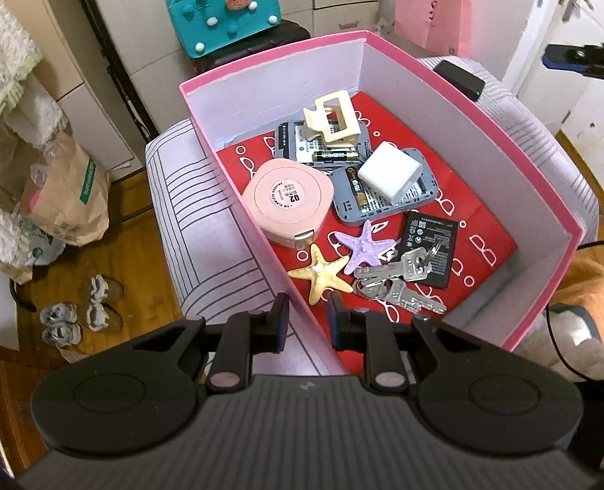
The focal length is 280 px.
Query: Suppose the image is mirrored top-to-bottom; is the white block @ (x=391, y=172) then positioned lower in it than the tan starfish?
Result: yes
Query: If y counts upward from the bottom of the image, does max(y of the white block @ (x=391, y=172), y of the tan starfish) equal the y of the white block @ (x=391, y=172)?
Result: yes
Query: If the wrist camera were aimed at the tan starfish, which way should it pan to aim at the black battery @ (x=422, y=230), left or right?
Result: right
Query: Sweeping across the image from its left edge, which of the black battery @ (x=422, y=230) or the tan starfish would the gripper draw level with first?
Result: the tan starfish
